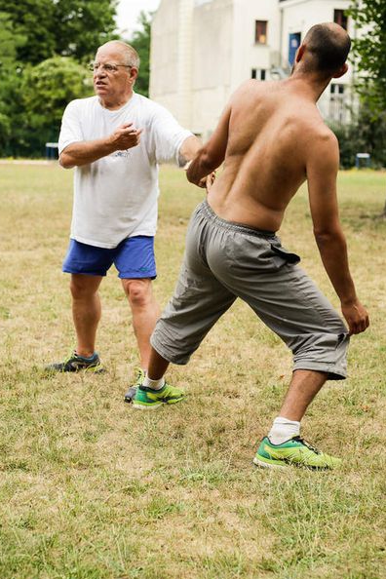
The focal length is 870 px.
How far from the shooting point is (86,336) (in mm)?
5789

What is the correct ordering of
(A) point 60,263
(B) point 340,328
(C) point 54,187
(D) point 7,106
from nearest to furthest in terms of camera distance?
(B) point 340,328
(A) point 60,263
(C) point 54,187
(D) point 7,106

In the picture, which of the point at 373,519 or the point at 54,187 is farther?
the point at 54,187

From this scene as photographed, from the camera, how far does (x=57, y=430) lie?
4.51m

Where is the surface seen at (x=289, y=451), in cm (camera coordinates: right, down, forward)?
(45, 77, 410)

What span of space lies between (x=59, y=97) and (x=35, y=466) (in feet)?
160

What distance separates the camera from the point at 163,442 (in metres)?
4.42

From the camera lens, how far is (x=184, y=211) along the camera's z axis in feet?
53.6

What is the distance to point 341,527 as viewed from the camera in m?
3.39

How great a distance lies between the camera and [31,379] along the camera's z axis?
5511mm

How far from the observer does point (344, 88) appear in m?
45.5

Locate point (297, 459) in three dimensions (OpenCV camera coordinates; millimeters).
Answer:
(493, 801, 4076)

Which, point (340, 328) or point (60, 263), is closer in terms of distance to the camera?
point (340, 328)

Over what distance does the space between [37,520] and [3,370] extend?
2.36 m

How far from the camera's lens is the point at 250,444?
4.46 m

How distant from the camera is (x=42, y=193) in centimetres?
2041

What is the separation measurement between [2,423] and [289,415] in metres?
1.55

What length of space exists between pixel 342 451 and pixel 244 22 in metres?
46.4

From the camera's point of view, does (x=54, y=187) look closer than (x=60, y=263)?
No

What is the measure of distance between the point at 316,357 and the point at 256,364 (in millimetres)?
1986

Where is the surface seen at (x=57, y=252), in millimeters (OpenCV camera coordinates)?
(-1692, -458, 10892)

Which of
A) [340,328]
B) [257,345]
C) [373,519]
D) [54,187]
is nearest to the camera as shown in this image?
[373,519]

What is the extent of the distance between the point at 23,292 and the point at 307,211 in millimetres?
9880
